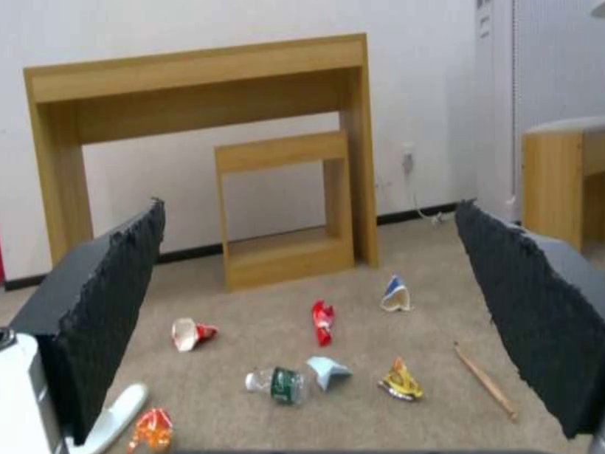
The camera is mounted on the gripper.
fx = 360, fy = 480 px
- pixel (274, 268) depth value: 158.6 centimeters.
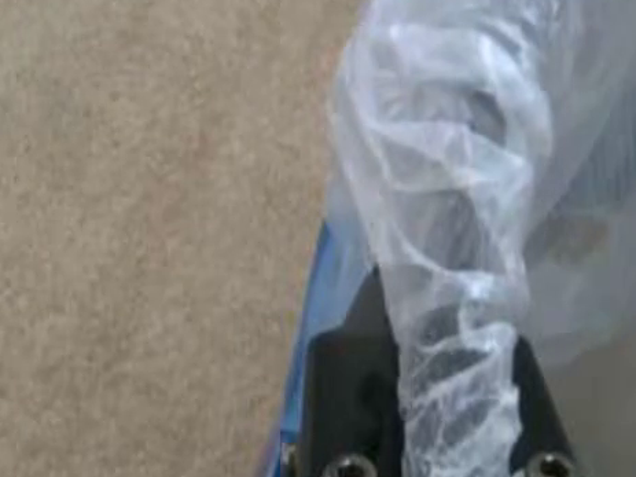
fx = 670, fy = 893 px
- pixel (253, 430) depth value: 40.0 centimeters.
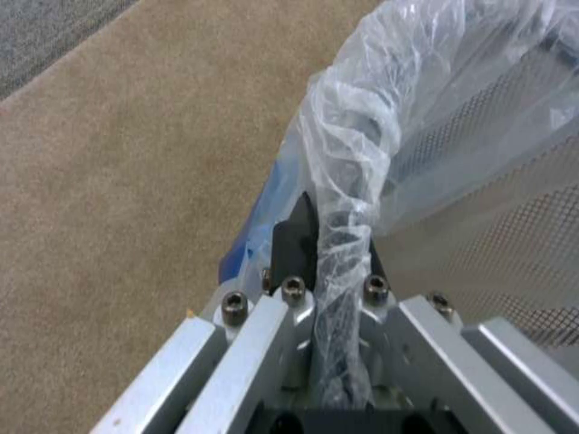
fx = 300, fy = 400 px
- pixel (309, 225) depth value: 13.1 centimeters.
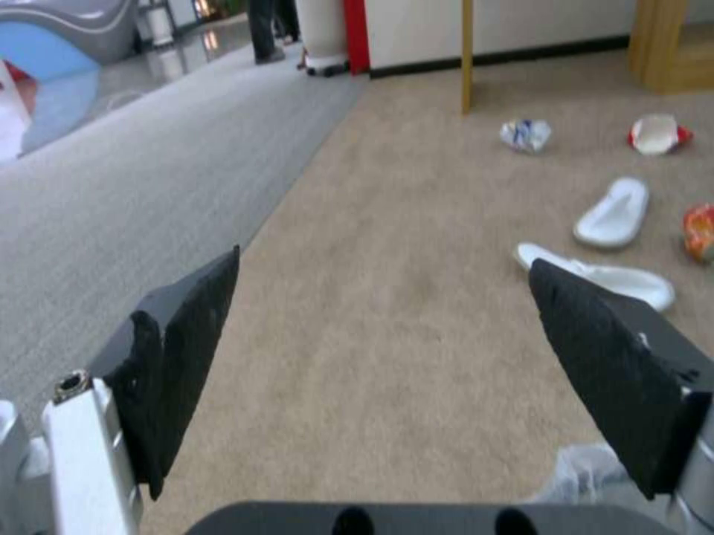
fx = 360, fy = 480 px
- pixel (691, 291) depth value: 65.3 centimeters.
